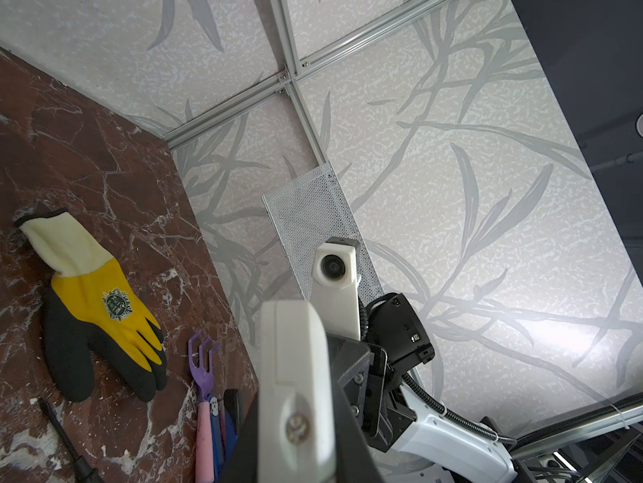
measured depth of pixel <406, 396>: 13.6 inches.
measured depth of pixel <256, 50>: 23.9 inches.
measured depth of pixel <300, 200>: 25.6 inches.
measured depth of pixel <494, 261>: 28.0 inches.
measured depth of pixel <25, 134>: 12.7 inches.
